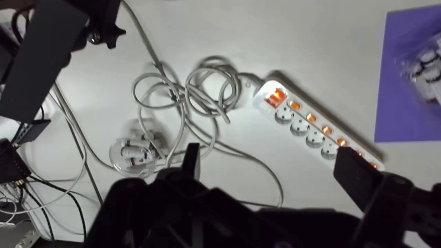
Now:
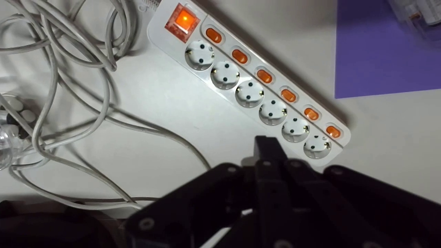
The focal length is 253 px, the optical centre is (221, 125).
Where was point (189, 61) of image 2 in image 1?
[276, 118]
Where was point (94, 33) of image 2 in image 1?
[211, 96]
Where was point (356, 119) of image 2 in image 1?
[389, 156]
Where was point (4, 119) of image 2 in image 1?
[148, 146]
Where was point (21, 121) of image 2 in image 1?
[156, 147]
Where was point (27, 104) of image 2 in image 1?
[156, 135]
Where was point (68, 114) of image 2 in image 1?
[183, 142]
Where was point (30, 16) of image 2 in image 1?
[173, 85]
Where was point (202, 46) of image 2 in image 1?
[284, 108]
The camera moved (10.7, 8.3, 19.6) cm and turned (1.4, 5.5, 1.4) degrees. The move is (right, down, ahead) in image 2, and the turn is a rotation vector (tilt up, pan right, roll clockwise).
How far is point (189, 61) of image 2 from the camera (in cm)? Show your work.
Match in image 1: (276, 118)
Lens distortion: small
Corrected for the turn = (276, 118) rotated by (-1.4, -5.5, -1.4) degrees = (251, 123)
Shift in x = 251 − 189 = 62 px
Pixels from centre = 251 − 221 = 30 px
Depth = (focal length × move right − pixels from centre × move ahead) / shift = (253 × 10.7 − 30 × 19.6) / 62 = (2707.1 − 588) / 62 = 2119.1 / 62 = 34.2 cm
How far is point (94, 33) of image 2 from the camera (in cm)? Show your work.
Match in image 1: (211, 96)
Lens distortion: small
Corrected for the turn = (211, 96) rotated by (-1.4, -5.5, -1.4) degrees = (186, 103)
Shift in x = 186 − 94 = 92 px
Pixels from centre = 186 − 221 = -35 px
Depth = (focal length × move right − pixels from centre × move ahead) / shift = (253 × 10.7 − (-35) × 19.6) / 92 = (2707.1 − (-686)) / 92 = 3393.1 / 92 = 36.9 cm
